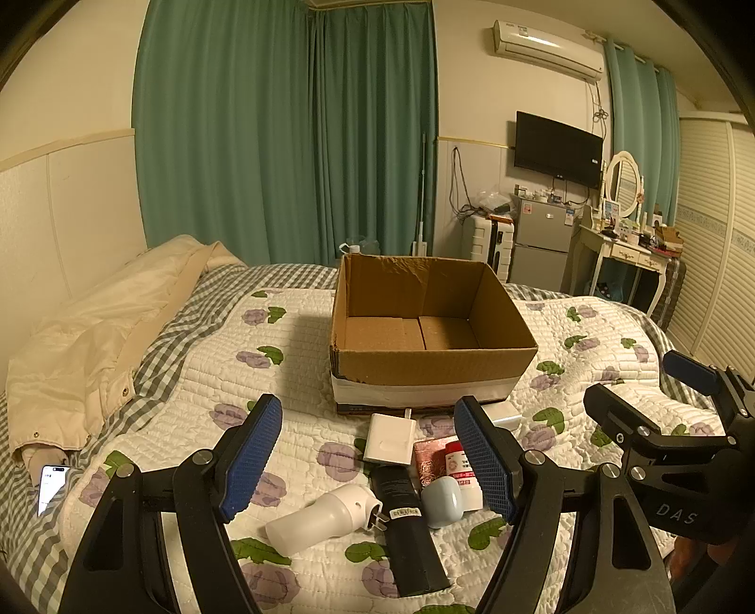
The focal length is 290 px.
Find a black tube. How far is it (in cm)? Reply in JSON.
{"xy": [405, 519], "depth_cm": 21.2}
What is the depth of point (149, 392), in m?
0.274
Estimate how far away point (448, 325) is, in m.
0.455
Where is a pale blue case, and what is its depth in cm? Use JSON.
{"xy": [441, 500], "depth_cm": 22.3}
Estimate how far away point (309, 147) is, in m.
1.870
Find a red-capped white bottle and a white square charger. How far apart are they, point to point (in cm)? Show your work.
Red-capped white bottle: pixel (460, 464), depth ≈ 25.1 cm
White square charger: pixel (391, 438), depth ≈ 28.6 cm
Gap in the image plane ≈ 6.9 cm
Depth gap = 28.6 − 25.1 = 3.5 cm
Total distance = √(gap in the image plane² + depth gap²) = √(6.9² + 3.5²) = 7.7 cm
